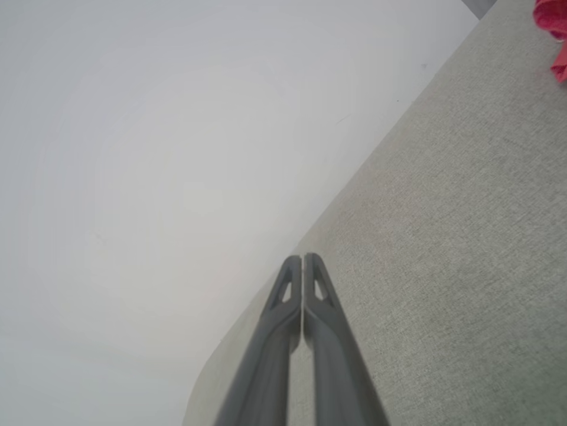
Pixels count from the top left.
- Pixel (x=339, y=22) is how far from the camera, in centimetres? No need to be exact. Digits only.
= 48
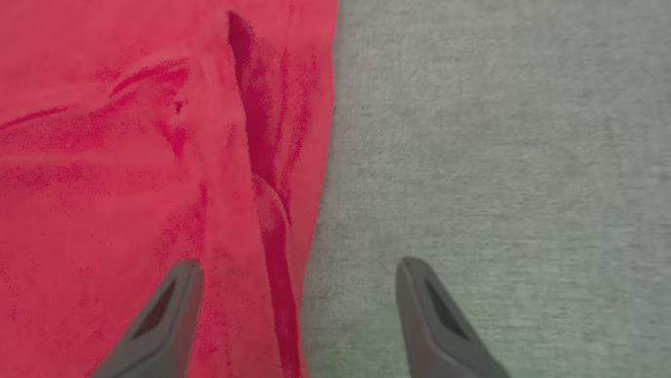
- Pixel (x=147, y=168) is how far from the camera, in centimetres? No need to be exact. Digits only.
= 14
